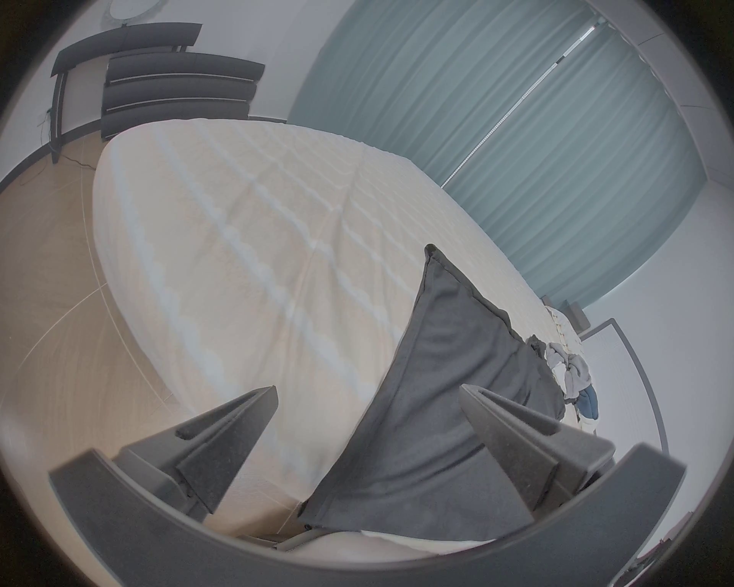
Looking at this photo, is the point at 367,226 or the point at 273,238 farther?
the point at 367,226

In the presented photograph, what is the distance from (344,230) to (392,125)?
165.7cm

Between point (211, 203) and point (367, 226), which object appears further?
point (367, 226)

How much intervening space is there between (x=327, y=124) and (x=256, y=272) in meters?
2.114

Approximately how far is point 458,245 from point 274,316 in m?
0.543

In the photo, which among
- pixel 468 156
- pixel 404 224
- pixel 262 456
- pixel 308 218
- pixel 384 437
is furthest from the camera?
pixel 468 156

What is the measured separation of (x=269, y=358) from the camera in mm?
126

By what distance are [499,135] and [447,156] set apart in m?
0.421

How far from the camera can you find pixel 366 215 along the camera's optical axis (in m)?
0.318

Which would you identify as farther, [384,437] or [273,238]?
[273,238]

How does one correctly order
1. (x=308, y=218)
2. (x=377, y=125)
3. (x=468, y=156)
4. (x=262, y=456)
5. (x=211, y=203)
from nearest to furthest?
(x=262, y=456) → (x=211, y=203) → (x=308, y=218) → (x=468, y=156) → (x=377, y=125)

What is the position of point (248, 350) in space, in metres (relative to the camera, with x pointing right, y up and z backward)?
(-0.081, -0.039, -0.121)

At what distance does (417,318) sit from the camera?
0.230 m

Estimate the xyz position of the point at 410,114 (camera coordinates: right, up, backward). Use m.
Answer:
(0.350, 1.391, -1.185)

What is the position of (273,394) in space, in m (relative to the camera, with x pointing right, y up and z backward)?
(-0.049, -0.053, -0.092)

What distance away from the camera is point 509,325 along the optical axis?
0.363 meters

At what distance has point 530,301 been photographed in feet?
2.605

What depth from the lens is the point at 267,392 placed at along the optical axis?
85 mm

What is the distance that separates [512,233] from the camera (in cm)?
127.4

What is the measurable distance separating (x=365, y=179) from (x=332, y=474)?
51.9 centimetres

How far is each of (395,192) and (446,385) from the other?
1.595 ft

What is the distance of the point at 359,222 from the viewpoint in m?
0.290

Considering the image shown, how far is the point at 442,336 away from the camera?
0.229 m
